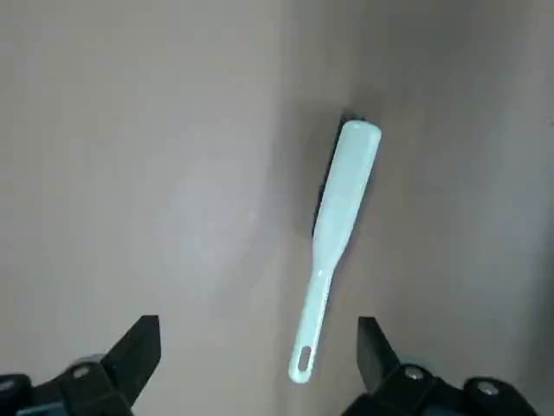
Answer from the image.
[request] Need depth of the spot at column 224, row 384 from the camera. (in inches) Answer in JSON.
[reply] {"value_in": 17.6}
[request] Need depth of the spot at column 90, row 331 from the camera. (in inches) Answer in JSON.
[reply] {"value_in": 17.0}
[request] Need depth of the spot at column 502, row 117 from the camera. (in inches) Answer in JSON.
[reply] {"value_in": 13.7}
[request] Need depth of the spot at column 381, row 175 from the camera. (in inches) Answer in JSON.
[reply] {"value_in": 14.5}
